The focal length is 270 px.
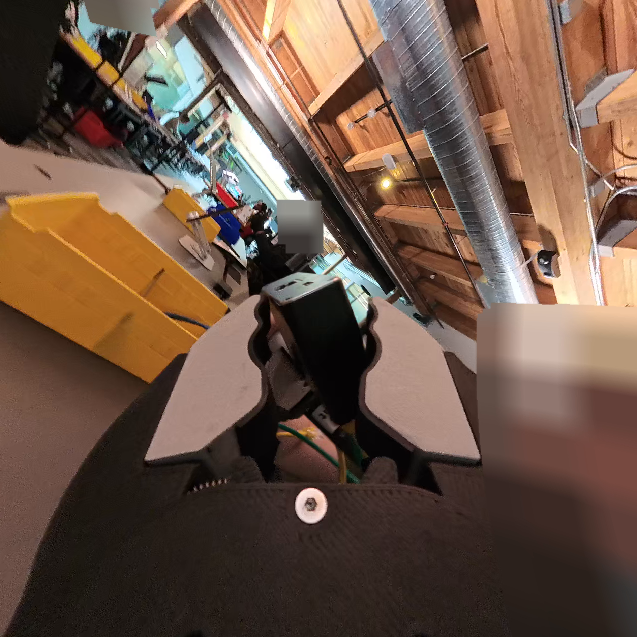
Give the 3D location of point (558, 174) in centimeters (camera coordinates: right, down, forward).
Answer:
(189.8, -114.0, 213.7)

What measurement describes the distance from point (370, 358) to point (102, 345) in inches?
14.90

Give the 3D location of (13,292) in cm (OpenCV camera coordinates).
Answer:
(-32.9, -2.8, 29.4)

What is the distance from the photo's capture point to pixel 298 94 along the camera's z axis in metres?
4.966

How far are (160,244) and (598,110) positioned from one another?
110.59 inches

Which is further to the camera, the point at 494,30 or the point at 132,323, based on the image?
the point at 494,30

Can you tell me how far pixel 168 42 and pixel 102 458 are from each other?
732.4 cm

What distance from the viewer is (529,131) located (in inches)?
78.91

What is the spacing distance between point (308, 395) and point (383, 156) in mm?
4873

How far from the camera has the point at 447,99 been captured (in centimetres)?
205.1

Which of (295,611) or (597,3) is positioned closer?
(295,611)

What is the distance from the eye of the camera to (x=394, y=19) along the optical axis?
1861 millimetres

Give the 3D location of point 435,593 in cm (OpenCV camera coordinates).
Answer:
(1.7, 4.1, 4.0)

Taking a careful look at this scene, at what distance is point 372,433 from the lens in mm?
71

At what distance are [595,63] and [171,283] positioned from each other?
3.070 meters

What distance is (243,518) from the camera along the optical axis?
0.049 m

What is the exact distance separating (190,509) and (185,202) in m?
1.562

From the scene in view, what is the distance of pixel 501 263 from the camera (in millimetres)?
2969

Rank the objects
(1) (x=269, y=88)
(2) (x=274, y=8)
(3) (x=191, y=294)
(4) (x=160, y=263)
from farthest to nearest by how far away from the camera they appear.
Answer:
(1) (x=269, y=88) → (2) (x=274, y=8) → (3) (x=191, y=294) → (4) (x=160, y=263)

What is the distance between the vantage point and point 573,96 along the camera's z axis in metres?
1.916

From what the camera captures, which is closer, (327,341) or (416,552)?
(416,552)

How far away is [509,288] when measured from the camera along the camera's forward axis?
3174 millimetres

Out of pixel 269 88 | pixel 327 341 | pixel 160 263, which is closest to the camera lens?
pixel 327 341
